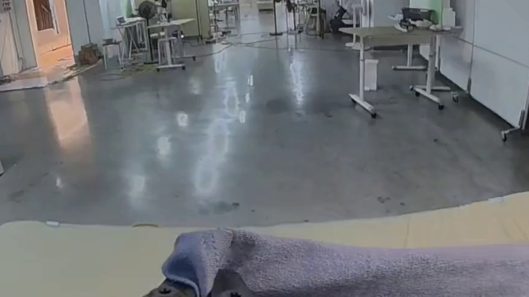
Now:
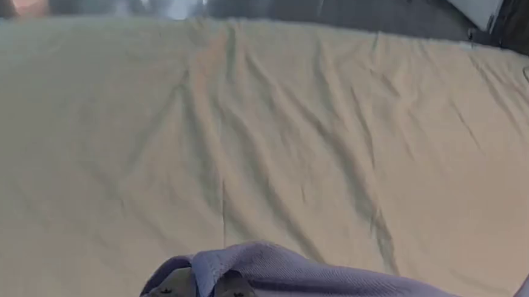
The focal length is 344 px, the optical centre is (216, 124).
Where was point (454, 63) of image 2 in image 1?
[482, 237]
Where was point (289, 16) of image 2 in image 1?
[326, 158]
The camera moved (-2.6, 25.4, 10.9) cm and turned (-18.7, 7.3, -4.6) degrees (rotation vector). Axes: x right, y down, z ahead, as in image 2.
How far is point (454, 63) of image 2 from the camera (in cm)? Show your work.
Same point in image 1: (482, 237)
Lens distortion: too large to triangulate
Estimated depth ≈ 75.0 cm
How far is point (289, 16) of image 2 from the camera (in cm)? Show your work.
Same point in image 1: (326, 158)
Lens distortion: too large to triangulate
Estimated depth ≈ 221.9 cm
